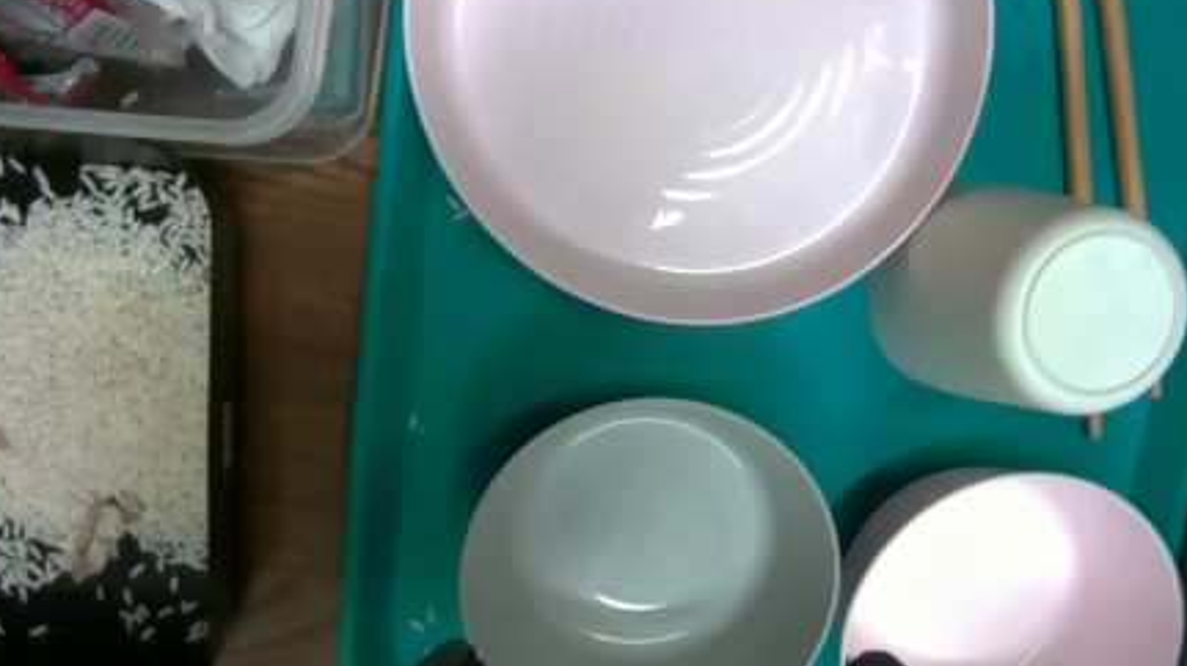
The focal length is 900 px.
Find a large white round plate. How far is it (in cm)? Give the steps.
Pixel: (700, 37)
Edges: (417, 99), (981, 99)
Size in the image = 981 - 417 = 564 px
Physical size ~ 18.2 cm
Distance = focal length * physical size / size in the image = 900 * 18.2 / 564 = 29.0 cm
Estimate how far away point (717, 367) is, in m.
0.320
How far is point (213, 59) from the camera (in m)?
0.252
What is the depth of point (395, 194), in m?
0.290
